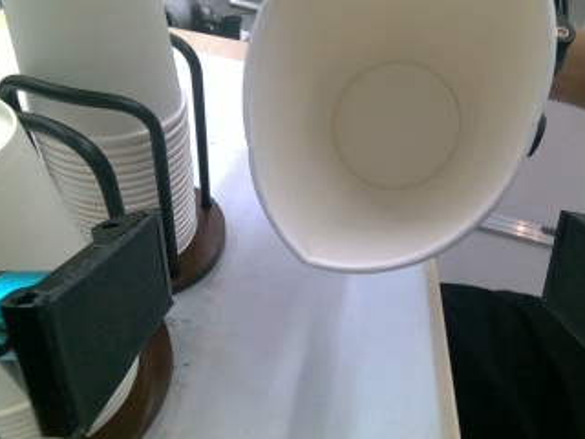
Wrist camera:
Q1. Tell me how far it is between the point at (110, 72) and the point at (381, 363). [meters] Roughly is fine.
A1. 0.21 m

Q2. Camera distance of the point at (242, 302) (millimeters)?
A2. 255 mm

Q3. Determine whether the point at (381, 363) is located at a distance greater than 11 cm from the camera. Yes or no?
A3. yes

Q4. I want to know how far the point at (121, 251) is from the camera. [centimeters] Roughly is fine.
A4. 8 cm

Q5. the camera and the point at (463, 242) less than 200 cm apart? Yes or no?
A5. yes

